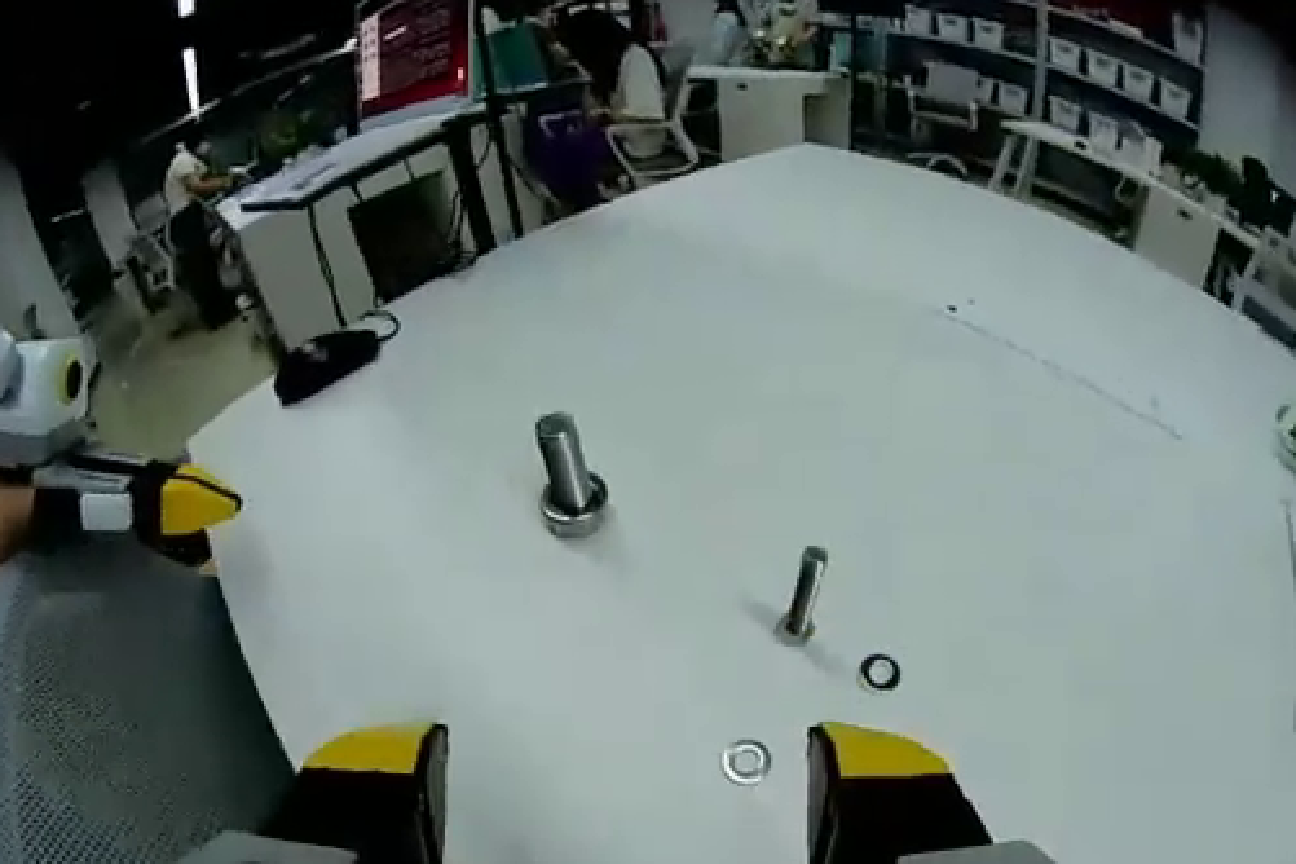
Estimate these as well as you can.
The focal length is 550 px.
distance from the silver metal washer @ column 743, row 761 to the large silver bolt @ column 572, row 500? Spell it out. fifteen centimetres
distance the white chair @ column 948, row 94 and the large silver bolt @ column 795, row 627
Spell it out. four hundred eighty-two centimetres
